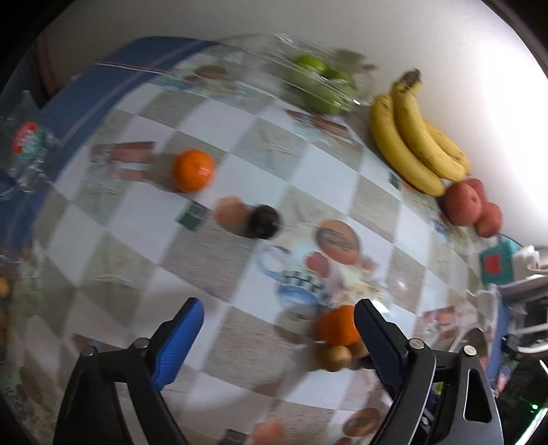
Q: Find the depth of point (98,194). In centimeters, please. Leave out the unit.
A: 14.5
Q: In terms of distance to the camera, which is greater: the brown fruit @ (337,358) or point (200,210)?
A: point (200,210)
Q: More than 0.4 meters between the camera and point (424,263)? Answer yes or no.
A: No.
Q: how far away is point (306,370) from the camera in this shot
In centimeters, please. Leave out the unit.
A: 15.3
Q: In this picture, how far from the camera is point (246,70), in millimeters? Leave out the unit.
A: 234
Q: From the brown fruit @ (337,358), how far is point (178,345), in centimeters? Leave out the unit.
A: 12.1
